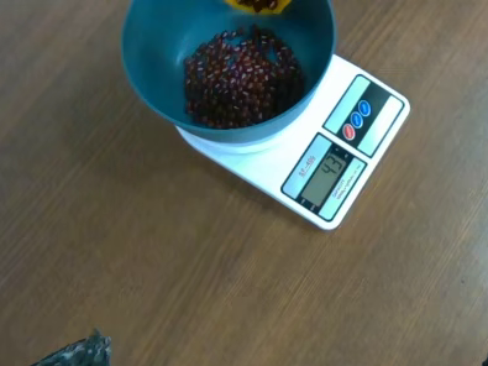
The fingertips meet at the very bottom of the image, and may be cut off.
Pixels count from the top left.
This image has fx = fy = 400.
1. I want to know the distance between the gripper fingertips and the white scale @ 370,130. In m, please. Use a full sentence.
The distance from the fingertips to the white scale @ 370,130 is 0.320 metres.
